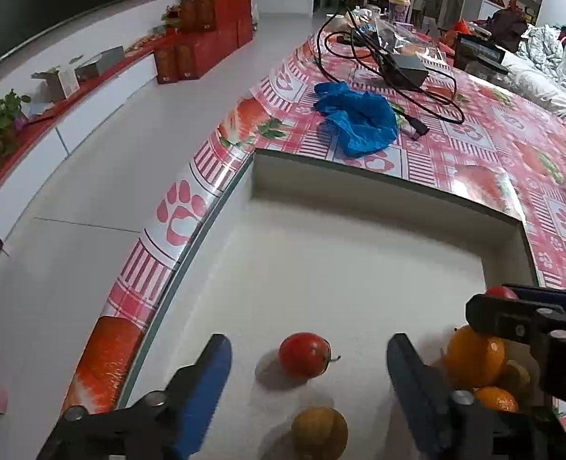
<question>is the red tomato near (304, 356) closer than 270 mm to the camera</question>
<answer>yes</answer>
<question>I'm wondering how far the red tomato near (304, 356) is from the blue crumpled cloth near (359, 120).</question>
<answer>Roughly 248 mm.</answer>
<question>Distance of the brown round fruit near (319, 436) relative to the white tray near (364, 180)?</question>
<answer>Somewhere around 159 mm.</answer>
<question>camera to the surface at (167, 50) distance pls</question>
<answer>Depth: 1649 mm.</answer>
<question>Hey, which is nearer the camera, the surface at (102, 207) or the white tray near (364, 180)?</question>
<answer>The white tray near (364, 180) is nearer.</answer>
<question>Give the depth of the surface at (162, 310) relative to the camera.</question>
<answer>130 mm, roughly.</answer>
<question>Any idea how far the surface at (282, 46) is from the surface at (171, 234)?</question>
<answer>They're about 2728 mm apart.</answer>
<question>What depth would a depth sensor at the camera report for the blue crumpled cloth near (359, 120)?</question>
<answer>Estimated at 290 mm.</answer>
